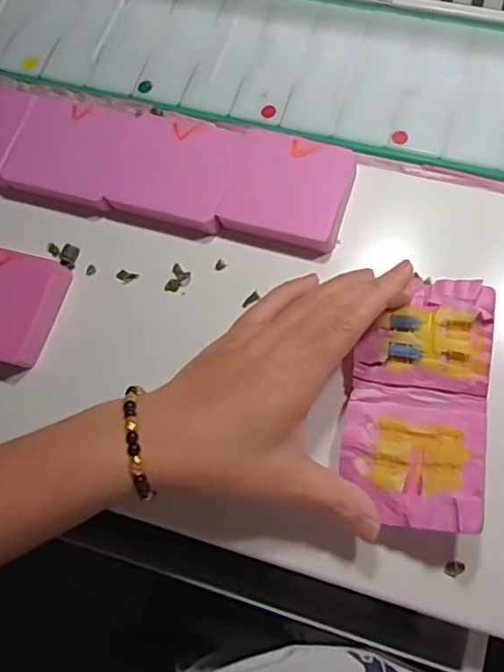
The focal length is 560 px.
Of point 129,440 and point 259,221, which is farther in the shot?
point 259,221

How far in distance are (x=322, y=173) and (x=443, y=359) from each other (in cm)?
13.9

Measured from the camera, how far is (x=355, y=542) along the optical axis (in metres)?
0.317

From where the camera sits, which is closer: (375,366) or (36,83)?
(375,366)

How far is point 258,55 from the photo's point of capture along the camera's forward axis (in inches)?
15.68

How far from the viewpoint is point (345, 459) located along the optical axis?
312 millimetres

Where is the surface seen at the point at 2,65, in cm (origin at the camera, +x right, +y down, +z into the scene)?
(-18.7, -20.9, 44.5)

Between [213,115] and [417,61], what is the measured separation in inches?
5.95

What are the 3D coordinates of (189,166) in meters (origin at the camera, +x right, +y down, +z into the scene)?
(-0.039, -0.114, 0.374)

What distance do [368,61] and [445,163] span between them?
9.7 cm

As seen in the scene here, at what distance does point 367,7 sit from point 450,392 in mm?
296

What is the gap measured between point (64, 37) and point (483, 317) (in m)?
0.375

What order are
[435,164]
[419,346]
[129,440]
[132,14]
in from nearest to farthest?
[129,440]
[419,346]
[435,164]
[132,14]

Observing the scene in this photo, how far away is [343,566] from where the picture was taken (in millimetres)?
315

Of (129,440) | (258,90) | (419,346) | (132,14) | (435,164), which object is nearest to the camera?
(129,440)

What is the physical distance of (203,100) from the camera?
399mm

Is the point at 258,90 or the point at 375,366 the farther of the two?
the point at 258,90

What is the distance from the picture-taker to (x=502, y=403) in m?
0.315

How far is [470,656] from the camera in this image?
0.331 metres

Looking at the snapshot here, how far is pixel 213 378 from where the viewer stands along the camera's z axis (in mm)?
300

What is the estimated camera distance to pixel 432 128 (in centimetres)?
35.8

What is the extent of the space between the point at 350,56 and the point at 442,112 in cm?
8.1

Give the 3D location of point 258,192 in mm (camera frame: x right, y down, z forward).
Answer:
(6, -94, 360)
